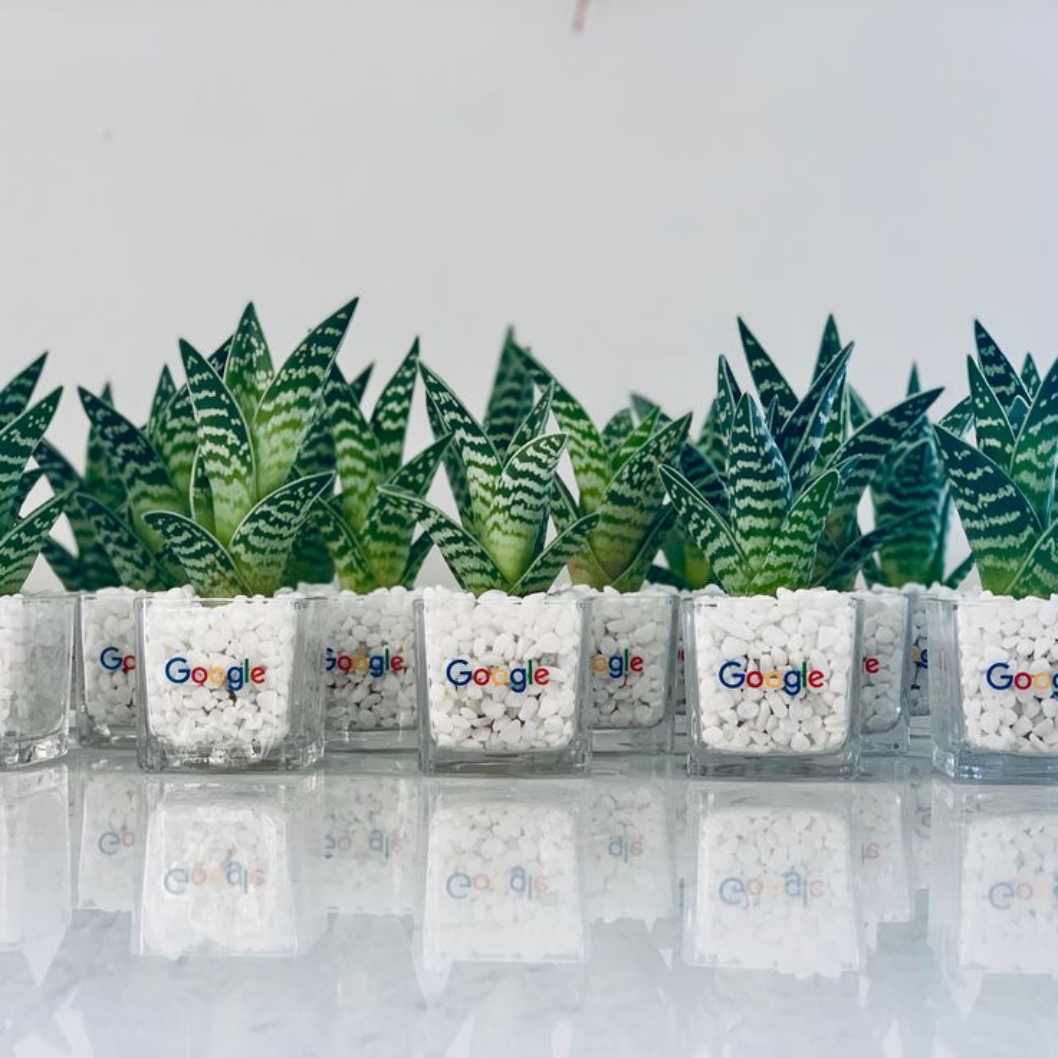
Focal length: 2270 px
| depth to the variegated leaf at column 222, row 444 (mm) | 953 |
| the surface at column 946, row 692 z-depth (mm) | 926 |
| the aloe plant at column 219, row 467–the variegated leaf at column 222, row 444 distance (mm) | 10 |
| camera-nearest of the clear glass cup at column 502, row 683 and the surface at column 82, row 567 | clear glass cup at column 502, row 683 |
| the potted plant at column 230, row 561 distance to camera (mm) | 947 |
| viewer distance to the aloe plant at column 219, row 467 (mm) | 957 |
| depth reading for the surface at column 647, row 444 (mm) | 973 |
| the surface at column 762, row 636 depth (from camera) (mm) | 918 |
